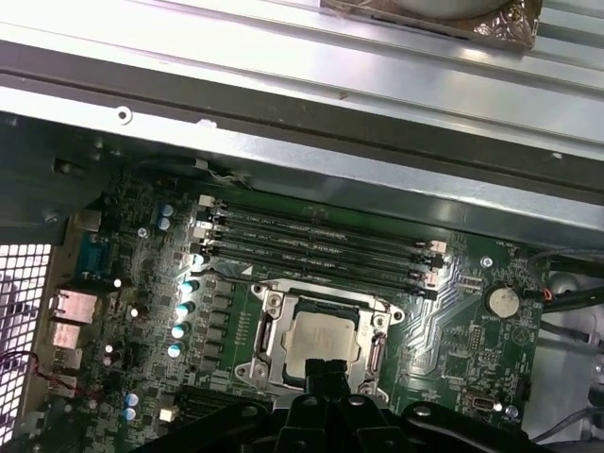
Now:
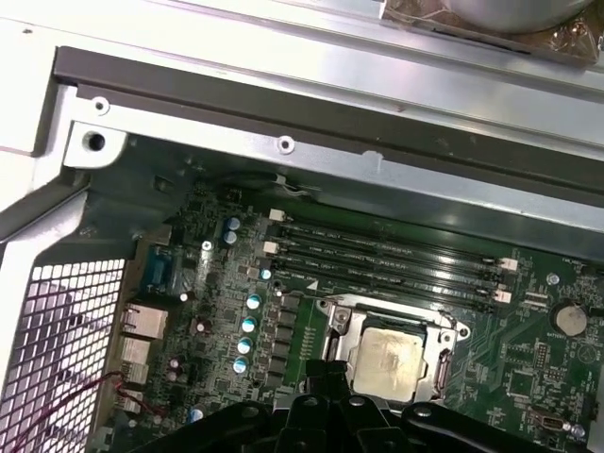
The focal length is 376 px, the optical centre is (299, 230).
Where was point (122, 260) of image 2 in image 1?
[47, 246]
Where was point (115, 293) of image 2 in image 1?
[41, 277]
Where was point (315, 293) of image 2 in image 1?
[250, 278]
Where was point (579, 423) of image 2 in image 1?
[513, 404]
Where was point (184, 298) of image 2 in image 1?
[118, 284]
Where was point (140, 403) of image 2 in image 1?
[71, 387]
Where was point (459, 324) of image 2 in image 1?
[392, 307]
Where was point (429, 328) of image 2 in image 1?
[362, 312]
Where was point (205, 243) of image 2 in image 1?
[140, 230]
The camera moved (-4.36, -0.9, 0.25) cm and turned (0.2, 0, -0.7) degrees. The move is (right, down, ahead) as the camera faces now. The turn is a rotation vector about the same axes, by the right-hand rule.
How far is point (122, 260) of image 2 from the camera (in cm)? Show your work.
Match in image 1: (47, 246)
Lens distortion: small
Without the rotation = (47, 246) rotated by (-0.2, 0, 0.7) degrees = (47, 244)
Disparity in x = 47 - 122 = -75 px
Pixels from centre = 47 - 299 = -252 px
Depth = (focal length · move right - pixels from centre · move ahead) / disparity = (376 · (-4.36) - (-252) · 0.25) / (-75) = (-1639.36 - (-63)) / (-75) = -1576.36 / (-75) = 21.0 cm
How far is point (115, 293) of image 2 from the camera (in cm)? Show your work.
Match in image 1: (41, 277)
Lens distortion: small
Without the rotation = (41, 277) rotated by (-0.2, 0, 0.7) degrees = (40, 275)
Disparity in x = 40 - 115 = -75 px
Pixels from centre = 40 - 299 = -259 px
Depth = (focal length · move right - pixels from centre · move ahead) / disparity = (376 · (-4.36) - (-259) · 0.25) / (-75) = (-1639.36 - (-64.75)) / (-75) = -1574.61 / (-75) = 21.0 cm
